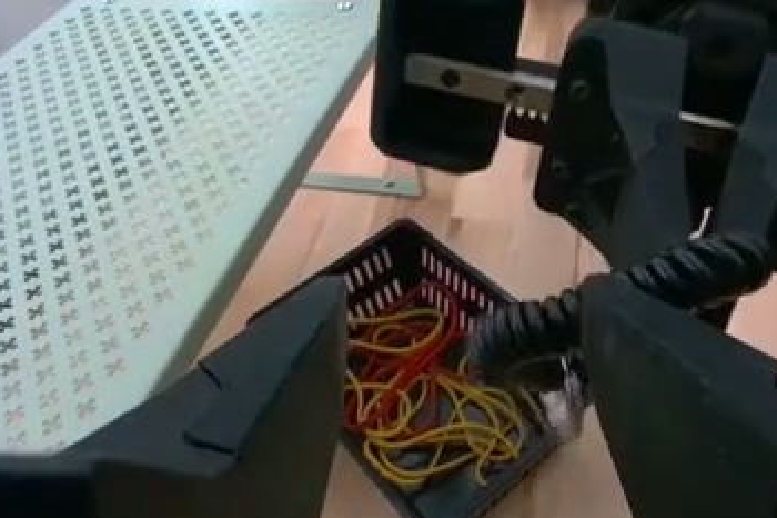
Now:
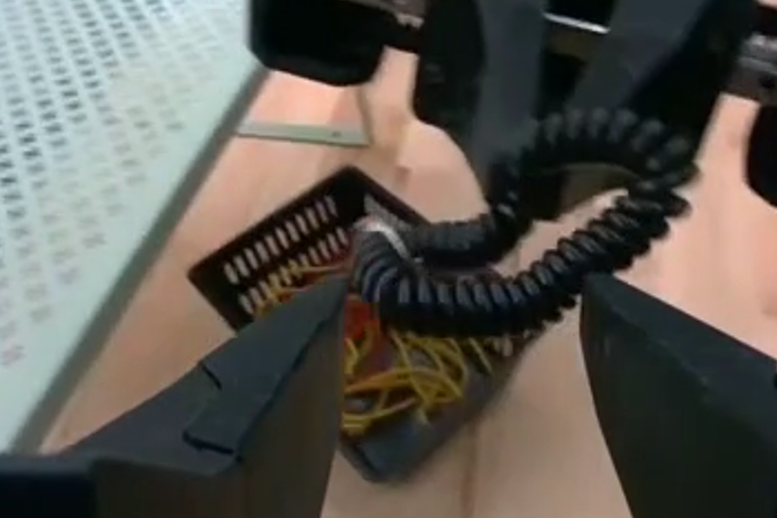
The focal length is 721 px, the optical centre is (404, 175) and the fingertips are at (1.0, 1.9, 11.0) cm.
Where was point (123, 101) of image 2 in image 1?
[191, 156]
